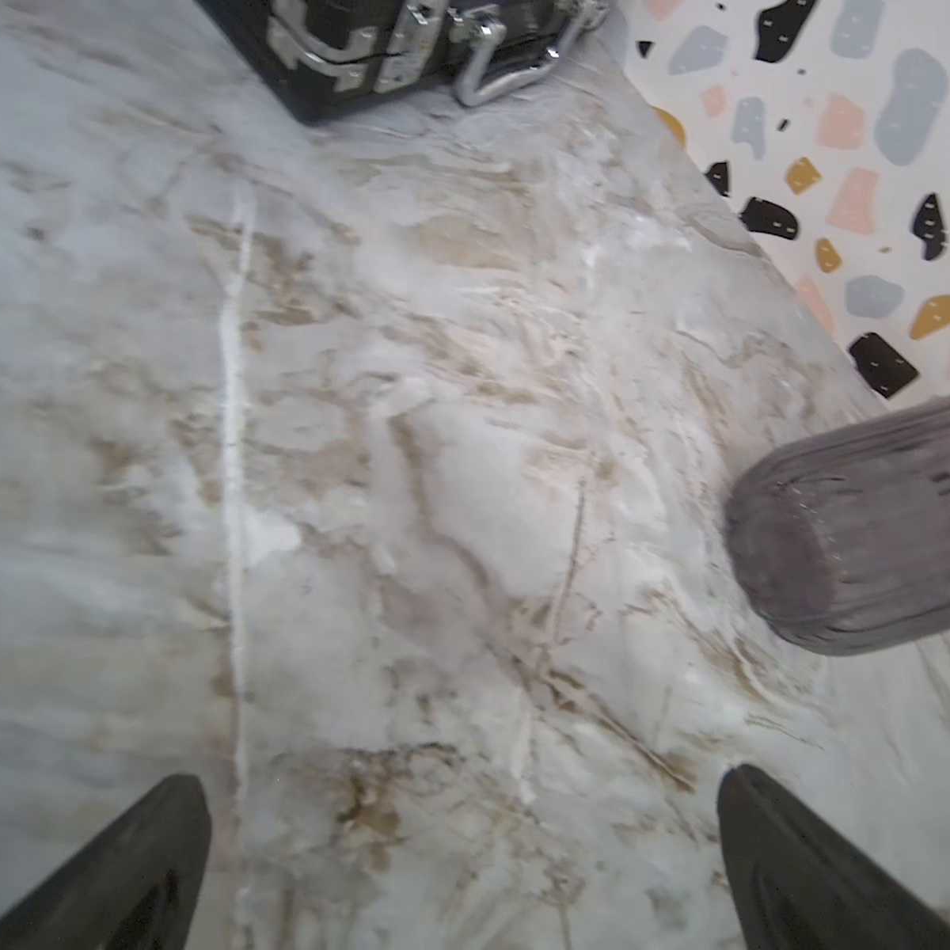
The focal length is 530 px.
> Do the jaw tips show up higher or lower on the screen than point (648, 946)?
Higher.
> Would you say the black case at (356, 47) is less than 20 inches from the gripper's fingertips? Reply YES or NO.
YES.
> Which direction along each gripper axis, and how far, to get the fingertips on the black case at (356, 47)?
1.6 inches to the left; 5.5 inches up; 7.6 inches forward.
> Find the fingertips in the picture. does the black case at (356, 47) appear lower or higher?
Higher.
